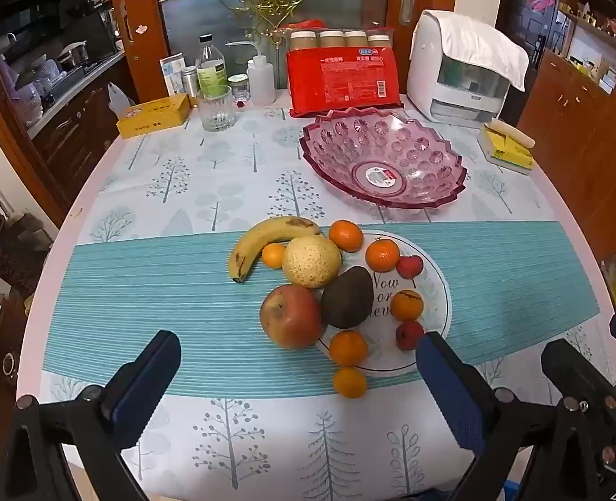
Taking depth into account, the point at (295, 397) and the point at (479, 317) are 26.3 cm apart.
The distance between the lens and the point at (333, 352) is 27.6 cm.
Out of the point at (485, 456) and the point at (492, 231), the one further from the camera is the point at (492, 231).
